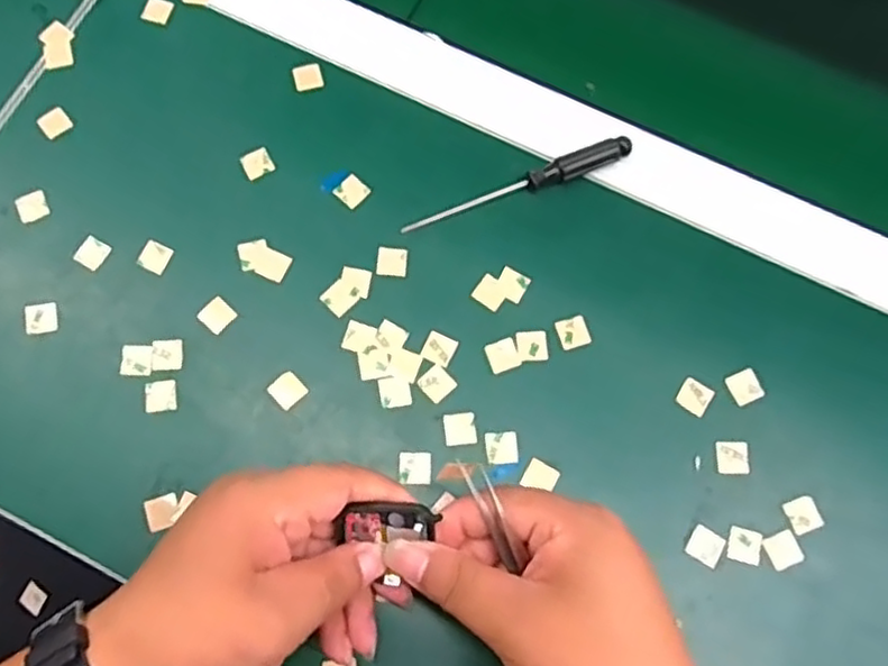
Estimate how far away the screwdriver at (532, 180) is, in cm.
40.7
